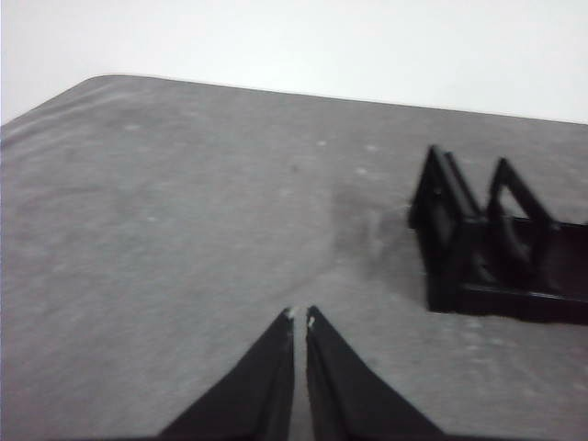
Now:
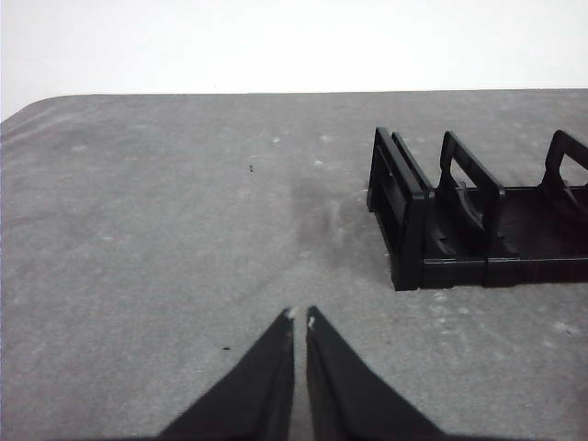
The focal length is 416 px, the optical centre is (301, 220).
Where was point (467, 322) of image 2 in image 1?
[499, 352]
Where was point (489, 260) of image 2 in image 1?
[529, 294]
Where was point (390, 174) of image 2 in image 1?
[438, 192]
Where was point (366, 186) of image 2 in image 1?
[408, 202]
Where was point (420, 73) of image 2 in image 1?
[473, 94]
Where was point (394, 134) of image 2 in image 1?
[449, 153]
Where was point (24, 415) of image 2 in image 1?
[58, 379]
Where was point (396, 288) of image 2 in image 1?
[431, 309]
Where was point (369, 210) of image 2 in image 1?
[410, 226]
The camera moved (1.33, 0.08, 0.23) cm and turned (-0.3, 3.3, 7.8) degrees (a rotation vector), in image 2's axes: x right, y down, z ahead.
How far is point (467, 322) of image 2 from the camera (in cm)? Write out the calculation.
In image 1: (499, 352)
Lens distortion: small
Without the rotation = (499, 352) rotated by (0.3, -3.3, -7.8) degrees = (485, 320)
Shift in x = 485 - 467 = 18 px
Pixels from centre = 485 - 301 = 184 px
Depth = (focal length * move right - pixels from centre * move ahead) / shift = (416 * 1.33 - 184 * 0.23) / 18 = (553.28 - 42.32) / 18 = 510.96 / 18 = 28.4 cm
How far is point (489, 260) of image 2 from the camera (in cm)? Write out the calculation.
In image 1: (529, 294)
Lens distortion: small
Without the rotation = (529, 294) rotated by (0.3, -3.3, -7.8) degrees = (506, 261)
Shift in x = 506 - 489 = 17 px
Pixels from centre = 506 - 301 = 205 px
Depth = (focal length * move right - pixels from centre * move ahead) / shift = (416 * 1.33 - 205 * 0.23) / 17 = (553.28 - 47.15) / 17 = 506.13 / 17 = 29.8 cm
